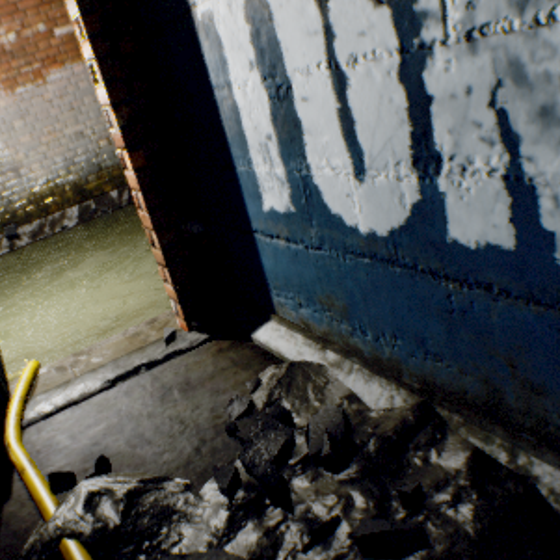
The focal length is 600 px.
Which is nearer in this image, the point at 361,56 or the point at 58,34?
the point at 361,56

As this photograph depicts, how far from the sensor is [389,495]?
1841mm

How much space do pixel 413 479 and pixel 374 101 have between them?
1130 mm

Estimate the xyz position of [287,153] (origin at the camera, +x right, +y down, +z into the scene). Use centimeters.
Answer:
(1, -46, 229)

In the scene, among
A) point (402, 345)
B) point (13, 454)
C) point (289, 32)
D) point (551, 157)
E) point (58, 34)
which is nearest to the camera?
point (551, 157)

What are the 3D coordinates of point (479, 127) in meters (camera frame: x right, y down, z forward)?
(0.45, -0.35, 1.51)

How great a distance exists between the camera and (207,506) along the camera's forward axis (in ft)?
6.57

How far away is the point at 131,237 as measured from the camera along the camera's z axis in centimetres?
726

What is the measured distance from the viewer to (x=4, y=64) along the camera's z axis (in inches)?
269

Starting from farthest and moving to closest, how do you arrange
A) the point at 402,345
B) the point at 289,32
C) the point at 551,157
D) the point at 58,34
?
the point at 58,34 → the point at 402,345 → the point at 289,32 → the point at 551,157

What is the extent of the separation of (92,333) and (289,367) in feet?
8.87

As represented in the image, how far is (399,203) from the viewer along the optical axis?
6.12 feet

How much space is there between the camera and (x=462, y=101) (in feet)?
5.01

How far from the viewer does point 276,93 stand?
7.22 feet

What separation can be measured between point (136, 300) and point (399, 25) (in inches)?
176

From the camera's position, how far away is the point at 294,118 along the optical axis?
7.08 ft

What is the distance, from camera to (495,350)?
5.78 feet

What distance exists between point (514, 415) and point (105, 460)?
4.64 ft

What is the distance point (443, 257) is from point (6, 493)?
6.48ft

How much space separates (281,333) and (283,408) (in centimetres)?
62

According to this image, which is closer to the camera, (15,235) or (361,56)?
(361,56)

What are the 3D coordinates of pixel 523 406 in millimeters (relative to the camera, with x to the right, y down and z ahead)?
(652, 357, 1754)

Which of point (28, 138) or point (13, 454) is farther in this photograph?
point (28, 138)
